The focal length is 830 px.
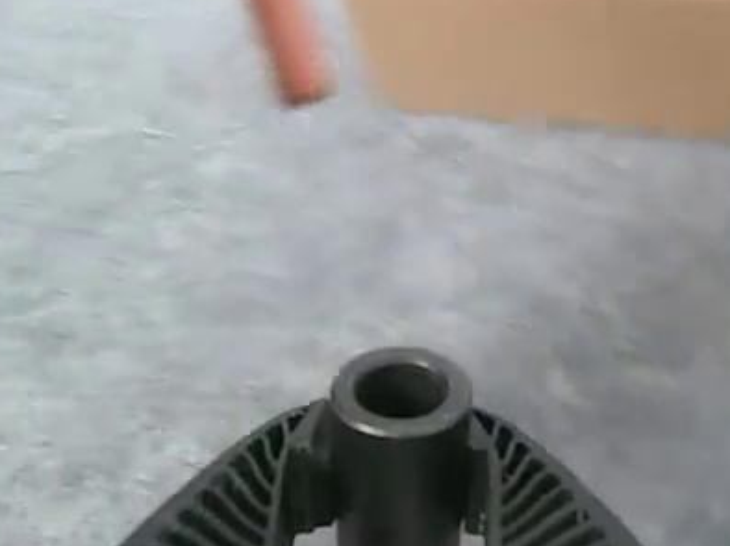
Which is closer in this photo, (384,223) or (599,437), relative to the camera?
(599,437)

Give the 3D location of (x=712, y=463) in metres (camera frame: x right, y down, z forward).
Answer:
(0.106, 0.058, 0.246)

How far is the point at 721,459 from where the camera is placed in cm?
24.6

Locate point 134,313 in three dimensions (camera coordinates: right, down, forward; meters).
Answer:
(-0.090, 0.016, 0.338)

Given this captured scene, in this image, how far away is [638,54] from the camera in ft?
0.988

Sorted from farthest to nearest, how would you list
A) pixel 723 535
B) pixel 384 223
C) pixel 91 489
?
pixel 384 223 > pixel 91 489 > pixel 723 535

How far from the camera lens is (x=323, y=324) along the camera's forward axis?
0.312 m

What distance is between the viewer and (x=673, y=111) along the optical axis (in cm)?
31.6

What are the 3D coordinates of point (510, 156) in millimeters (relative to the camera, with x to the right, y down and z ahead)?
(60, -49, 343)

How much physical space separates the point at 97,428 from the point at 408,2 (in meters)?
0.195

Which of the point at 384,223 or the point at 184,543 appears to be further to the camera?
the point at 384,223

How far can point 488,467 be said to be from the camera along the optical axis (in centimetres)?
11.6

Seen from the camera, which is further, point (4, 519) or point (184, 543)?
point (4, 519)

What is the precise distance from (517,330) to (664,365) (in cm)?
5.1

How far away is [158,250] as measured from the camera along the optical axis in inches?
13.98

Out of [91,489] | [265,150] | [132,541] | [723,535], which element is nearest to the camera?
[132,541]

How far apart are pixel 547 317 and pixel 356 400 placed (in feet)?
0.593

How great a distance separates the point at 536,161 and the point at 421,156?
4.9cm

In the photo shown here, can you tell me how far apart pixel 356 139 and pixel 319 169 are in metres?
0.022

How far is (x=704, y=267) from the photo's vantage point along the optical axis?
0.289 m

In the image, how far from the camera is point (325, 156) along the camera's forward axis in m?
0.368

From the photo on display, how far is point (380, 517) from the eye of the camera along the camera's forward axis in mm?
120

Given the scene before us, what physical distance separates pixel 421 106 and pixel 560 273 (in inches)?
4.26
